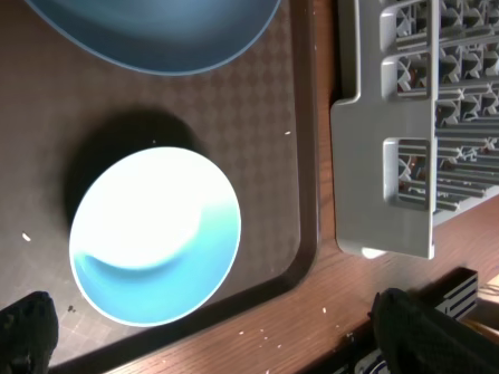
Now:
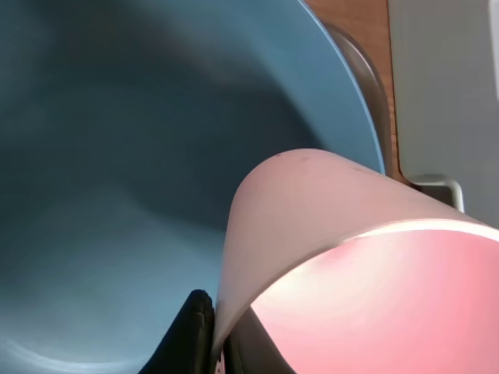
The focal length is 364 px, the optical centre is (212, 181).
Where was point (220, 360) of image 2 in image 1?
on the gripper
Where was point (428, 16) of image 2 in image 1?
out of view
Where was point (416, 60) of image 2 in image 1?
out of view
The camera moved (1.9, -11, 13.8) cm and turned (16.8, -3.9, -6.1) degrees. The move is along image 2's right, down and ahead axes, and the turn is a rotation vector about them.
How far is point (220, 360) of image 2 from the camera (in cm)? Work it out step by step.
Match in image 1: it moves with the camera, so can't triangulate
Depth ~ 7.1 cm
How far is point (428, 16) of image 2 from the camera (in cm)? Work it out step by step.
Match in image 1: out of view, so can't triangulate
Depth ~ 21.8 cm
